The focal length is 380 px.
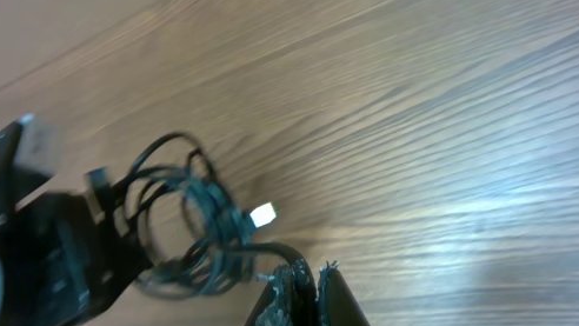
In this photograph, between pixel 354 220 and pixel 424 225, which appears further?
pixel 354 220

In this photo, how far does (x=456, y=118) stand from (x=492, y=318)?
0.549 feet

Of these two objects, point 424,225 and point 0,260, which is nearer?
point 0,260

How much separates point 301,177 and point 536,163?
0.216 meters

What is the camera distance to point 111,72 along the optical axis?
2.000 feet

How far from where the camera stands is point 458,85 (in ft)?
1.096

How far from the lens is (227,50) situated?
489mm

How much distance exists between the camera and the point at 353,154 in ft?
1.233

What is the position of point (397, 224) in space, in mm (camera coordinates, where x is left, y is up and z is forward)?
(-98, -55, 343)

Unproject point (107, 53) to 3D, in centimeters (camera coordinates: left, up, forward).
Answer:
(28.9, 17.6, 62.3)

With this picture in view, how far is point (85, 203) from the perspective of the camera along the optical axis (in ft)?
0.735

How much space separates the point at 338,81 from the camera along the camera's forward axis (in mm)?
400

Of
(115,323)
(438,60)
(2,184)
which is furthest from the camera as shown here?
(115,323)

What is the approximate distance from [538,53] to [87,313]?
14.59 inches

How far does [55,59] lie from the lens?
0.700 metres

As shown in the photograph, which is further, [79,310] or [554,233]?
[554,233]

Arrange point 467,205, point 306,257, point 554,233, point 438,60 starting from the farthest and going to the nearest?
point 306,257, point 438,60, point 467,205, point 554,233

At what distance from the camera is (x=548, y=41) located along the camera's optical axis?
30.1cm

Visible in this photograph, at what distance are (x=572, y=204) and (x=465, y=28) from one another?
177 mm

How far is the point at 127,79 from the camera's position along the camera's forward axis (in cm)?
58.4

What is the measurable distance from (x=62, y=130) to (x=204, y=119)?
30.6cm

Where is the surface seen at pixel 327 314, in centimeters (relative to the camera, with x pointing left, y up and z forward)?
(-0.7, -2.7, 7.0)

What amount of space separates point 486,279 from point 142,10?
1.930 feet
